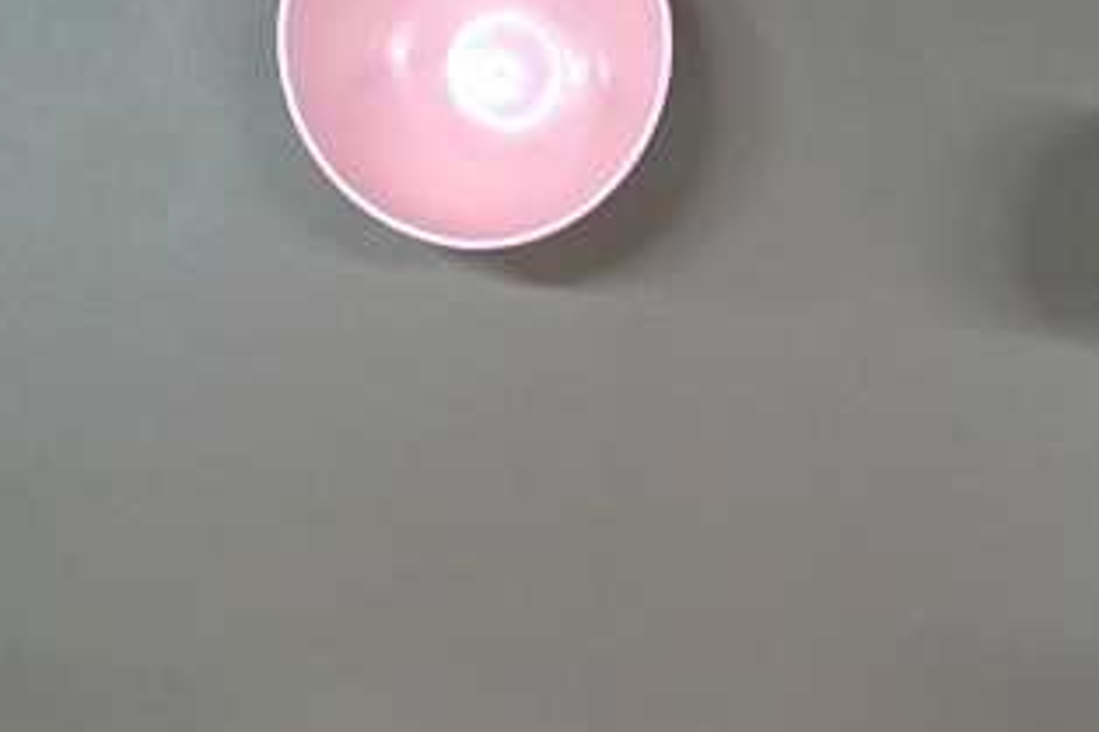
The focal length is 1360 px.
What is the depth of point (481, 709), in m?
0.55
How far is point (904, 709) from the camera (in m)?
0.54
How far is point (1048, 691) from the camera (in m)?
0.54
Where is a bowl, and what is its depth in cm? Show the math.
Pixel: (474, 26)
Edge pixels: (278, 40), (670, 40)
Size in the image = 670 - 278 = 392 px
Physical size ≈ 13.5 cm
Distance = focal length × physical size / size in the image = 1360 × 13.5 / 392 = 46.8 cm
